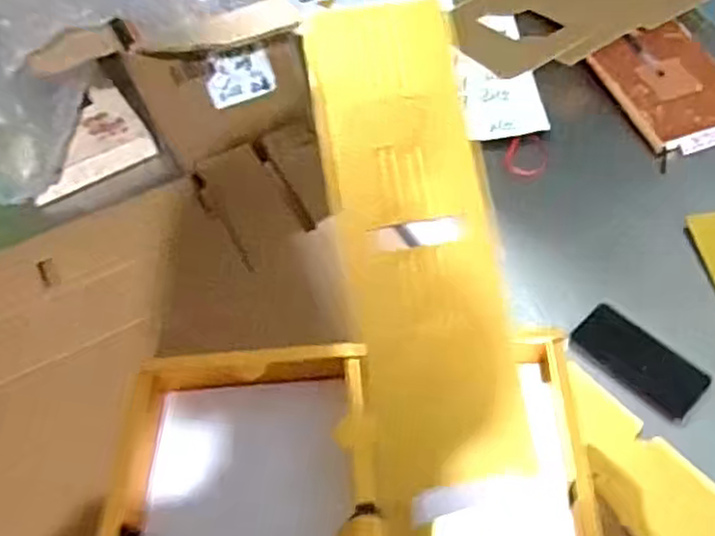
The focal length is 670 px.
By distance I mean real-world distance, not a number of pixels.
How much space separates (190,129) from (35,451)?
440 millimetres

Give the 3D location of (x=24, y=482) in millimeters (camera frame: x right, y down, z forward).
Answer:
(-343, 232, 772)

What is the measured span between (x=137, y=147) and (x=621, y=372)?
0.730 metres

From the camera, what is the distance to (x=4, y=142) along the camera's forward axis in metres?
0.916

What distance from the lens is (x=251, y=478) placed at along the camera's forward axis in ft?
2.094

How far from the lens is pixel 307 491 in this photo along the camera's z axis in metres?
0.662

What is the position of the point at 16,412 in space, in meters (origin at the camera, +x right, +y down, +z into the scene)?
(-0.348, 0.156, 0.773)

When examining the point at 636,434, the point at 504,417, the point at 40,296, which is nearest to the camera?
the point at 504,417

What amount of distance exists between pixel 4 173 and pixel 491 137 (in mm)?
635

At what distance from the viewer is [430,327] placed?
0.361 metres

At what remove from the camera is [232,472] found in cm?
63.0

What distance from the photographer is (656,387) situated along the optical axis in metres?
0.685

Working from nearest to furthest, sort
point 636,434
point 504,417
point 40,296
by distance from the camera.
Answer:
point 504,417
point 636,434
point 40,296

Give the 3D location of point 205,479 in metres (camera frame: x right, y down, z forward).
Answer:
(-0.129, 0.190, 0.615)

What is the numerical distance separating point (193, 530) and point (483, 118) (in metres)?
0.683

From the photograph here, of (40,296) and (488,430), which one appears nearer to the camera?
(488,430)

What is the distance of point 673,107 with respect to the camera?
90.8 centimetres

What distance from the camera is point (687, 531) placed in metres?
0.599

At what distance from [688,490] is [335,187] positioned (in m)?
0.497

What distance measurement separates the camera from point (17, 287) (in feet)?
2.631

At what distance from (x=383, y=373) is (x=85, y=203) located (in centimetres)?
76.3
